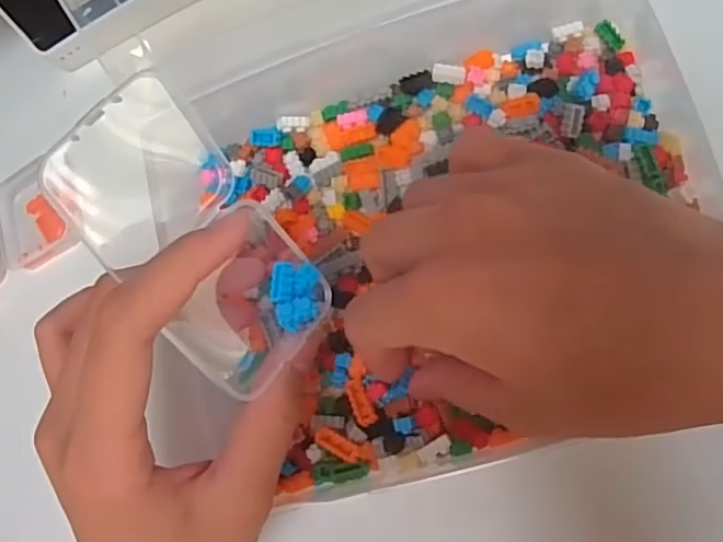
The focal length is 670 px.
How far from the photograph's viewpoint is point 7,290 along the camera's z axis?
36.9cm

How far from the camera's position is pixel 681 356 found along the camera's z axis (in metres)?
0.169

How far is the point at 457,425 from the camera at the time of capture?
0.890 ft

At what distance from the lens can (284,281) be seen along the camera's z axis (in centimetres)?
24.4

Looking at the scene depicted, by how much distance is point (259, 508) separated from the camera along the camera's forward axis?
226 millimetres
